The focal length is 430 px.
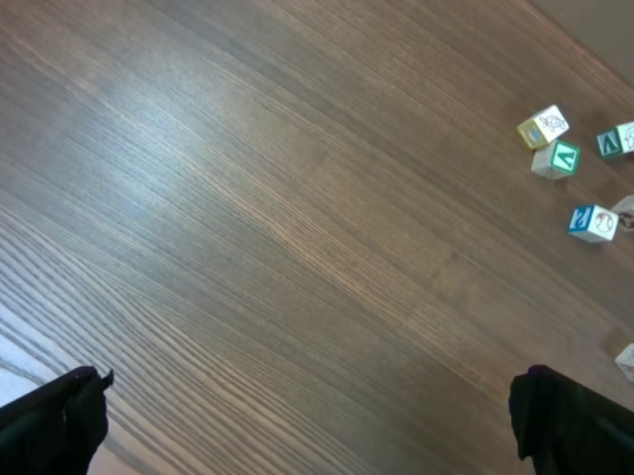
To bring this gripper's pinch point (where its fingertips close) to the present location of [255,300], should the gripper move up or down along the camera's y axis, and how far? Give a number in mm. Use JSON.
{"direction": "down", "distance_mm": 26}

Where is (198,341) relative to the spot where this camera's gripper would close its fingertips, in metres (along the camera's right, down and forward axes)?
(-0.110, 0.064, 0.308)

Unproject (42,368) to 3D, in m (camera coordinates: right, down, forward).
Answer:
(-0.247, 0.118, 0.381)

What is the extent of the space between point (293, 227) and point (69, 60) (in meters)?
0.267

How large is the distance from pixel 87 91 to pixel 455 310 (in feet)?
1.385

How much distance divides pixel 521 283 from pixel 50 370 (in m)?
0.470

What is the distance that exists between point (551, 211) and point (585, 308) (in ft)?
0.368

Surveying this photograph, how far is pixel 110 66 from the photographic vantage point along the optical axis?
41.0 centimetres

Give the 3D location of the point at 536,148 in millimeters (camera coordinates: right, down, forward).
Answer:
(242, -98, 471)

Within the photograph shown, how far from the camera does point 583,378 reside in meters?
0.461

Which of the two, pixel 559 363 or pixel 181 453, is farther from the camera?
pixel 559 363

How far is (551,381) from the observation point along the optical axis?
85 millimetres

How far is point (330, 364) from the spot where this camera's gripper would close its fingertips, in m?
0.337

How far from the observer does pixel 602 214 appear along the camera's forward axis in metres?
0.446

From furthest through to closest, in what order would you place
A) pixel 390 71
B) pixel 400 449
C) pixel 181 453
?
pixel 390 71, pixel 400 449, pixel 181 453

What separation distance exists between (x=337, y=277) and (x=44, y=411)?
0.359 metres

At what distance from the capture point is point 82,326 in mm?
388

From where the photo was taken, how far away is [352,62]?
1.473 feet

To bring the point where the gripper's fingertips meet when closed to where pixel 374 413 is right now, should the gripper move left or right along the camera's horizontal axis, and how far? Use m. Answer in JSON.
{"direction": "right", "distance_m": 0.058}

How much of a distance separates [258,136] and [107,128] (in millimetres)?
142

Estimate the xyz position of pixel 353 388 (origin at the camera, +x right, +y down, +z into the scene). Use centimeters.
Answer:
(3.6, 14.9, 42.1)

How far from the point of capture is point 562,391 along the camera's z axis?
0.080 metres

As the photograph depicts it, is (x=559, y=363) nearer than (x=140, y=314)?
No

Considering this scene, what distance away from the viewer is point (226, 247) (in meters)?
0.413

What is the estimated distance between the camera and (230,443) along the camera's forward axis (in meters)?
0.400

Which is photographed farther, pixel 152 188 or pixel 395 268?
pixel 395 268

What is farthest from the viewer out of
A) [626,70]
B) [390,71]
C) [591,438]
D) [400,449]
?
[626,70]
